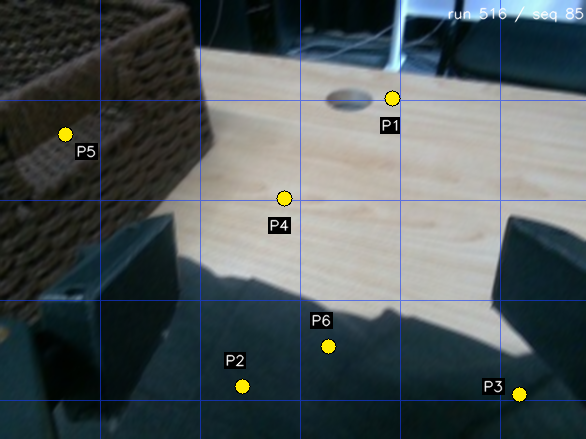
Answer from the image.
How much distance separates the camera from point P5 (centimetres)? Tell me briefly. From the lens, point P5 is about 39cm away.
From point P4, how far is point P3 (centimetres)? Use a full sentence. The vector from point P4 to point P3 has a length of 21cm.
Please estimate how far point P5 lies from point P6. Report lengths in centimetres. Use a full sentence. The actual distance between point P5 and point P6 is close to 35cm.
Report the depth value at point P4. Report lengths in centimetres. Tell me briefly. The camera depth at point P4 is 31cm.
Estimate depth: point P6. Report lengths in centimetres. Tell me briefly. The depth of point P6 is 18cm.
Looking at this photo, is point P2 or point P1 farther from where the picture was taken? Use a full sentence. Of point P2 and point P1, the more remote from the camera is point P1.
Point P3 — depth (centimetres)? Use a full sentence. From the look of it, point P3 is 15cm from the camera.
